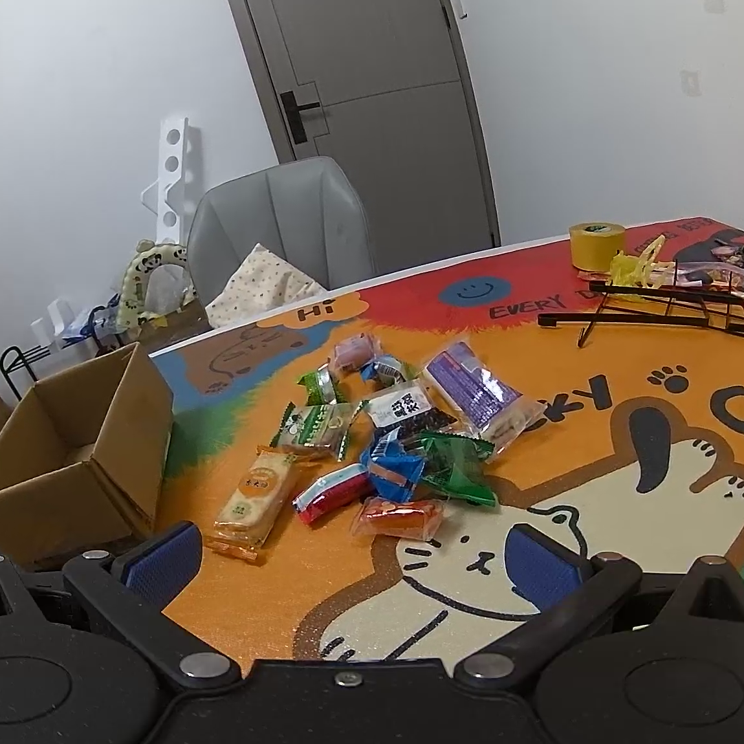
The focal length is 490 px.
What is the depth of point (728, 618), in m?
0.062
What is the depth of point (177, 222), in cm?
175.5
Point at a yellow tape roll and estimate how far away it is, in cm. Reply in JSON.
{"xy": [594, 242], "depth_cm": 52.9}
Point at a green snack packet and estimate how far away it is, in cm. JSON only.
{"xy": [455, 458], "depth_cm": 31.1}
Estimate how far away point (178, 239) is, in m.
1.761
